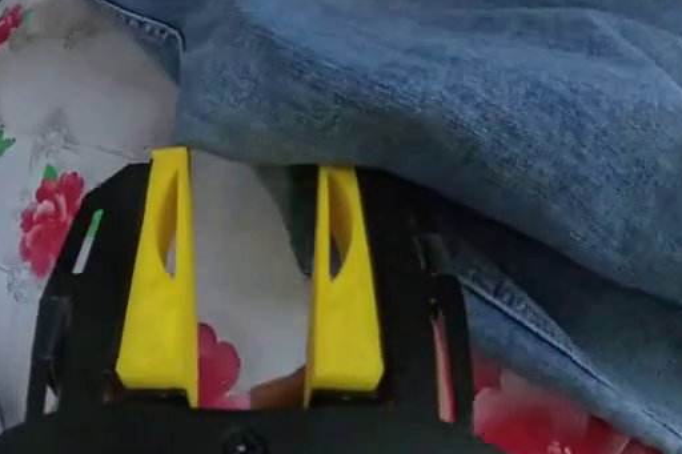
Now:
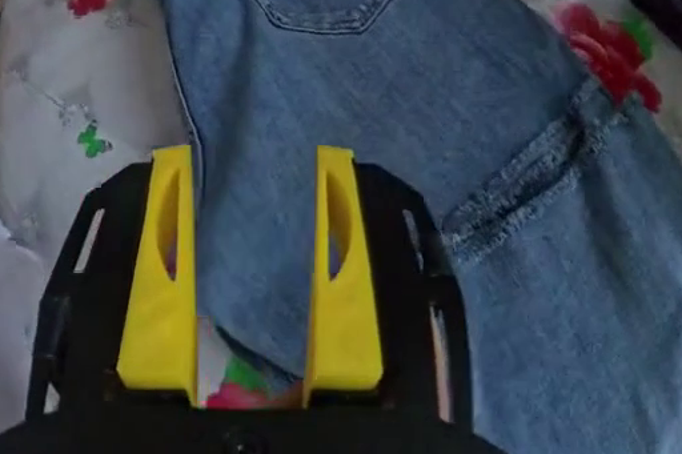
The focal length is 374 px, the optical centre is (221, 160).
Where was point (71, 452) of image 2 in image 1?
on the gripper
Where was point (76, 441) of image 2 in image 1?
on the gripper
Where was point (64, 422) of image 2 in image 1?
on the gripper
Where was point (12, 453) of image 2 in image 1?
on the gripper
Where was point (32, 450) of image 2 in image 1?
on the gripper
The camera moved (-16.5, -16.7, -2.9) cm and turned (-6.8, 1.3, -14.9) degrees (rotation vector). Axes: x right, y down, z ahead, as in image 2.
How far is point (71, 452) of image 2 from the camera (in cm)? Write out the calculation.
Match in image 1: it moves with the camera, so can't triangulate
Depth ~ 4.3 cm
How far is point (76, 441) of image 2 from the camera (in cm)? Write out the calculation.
Match in image 1: it moves with the camera, so can't triangulate
Depth ~ 4.5 cm
